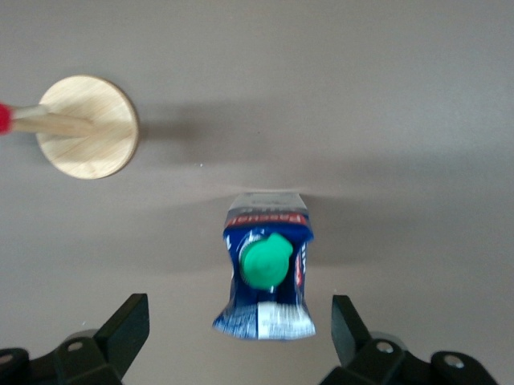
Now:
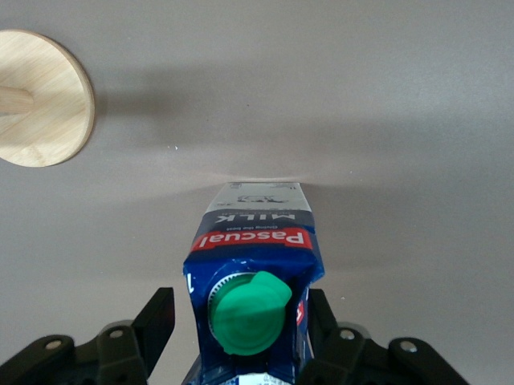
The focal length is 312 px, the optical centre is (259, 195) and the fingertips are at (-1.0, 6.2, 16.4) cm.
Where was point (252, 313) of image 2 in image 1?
[268, 260]
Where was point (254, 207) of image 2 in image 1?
[266, 205]
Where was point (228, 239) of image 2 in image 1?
[250, 219]
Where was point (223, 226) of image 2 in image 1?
[246, 214]
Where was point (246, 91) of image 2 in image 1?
[258, 122]
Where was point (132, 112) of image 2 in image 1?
[167, 137]
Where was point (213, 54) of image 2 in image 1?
[232, 94]
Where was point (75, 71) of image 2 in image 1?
[126, 105]
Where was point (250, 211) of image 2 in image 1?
[263, 207]
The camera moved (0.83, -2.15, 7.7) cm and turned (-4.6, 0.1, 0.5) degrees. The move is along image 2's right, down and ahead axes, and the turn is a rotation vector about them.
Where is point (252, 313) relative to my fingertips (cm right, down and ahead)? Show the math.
Same point in image 1: (268, 260)
Lens distortion: small
Corrected for the turn = (268, 260) rotated by (4.6, -0.1, -0.5) degrees = (268, 234)
Shift in y = 234 - 313 = -79 px
Pixels from centre = 234 - 195 = 39 px
Depth = (focal length · move down - pixels from centre · move ahead) / shift = (312 · (-2.15) - 39 · 7.7) / (-79) = (-670.8 - 300.3) / (-79) = -971.1 / (-79) = 12.3 cm
Right of the camera = (x - centre x) · depth / focal length = (252 - 259) · 12.3 / 312 = -0.3 cm
Down from the camera = (y - centre y) · depth / focal length = (313 - 195) · 12.3 / 312 = 4.7 cm
Offset = (right, down, depth) - fingertips = (-0.3, 4.7, 12.3) - (-1.0, 6.2, 16.4) = (0.7, -1.5, -4.1) cm
Between the fingers? no
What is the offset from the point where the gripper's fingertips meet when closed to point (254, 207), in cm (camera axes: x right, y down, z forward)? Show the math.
Same point in image 1: (266, 205)
Lens distortion: small
Corrected for the turn = (266, 205) rotated by (4.6, -0.1, -0.5) degrees = (265, 180)
Shift in y = 180 - 207 = -27 px
Pixels from centre = 180 - 195 = -15 px
Depth = (focal length · move down - pixels from centre · move ahead) / shift = (312 · (-2.15) - (-15) · 7.7) / (-27) = (-670.8 - (-115.5)) / (-27) = -555.3 / (-27) = 20.6 cm
Right of the camera = (x - centre x) · depth / focal length = (254 - 259) · 20.6 / 312 = -0.3 cm
Down from the camera = (y - centre y) · depth / focal length = (207 - 195) · 20.6 / 312 = 0.8 cm
Offset = (right, down, depth) - fingertips = (-0.3, 0.8, 20.6) - (-1.0, 6.2, 16.4) = (0.7, -5.4, 4.2) cm
Between the fingers? no
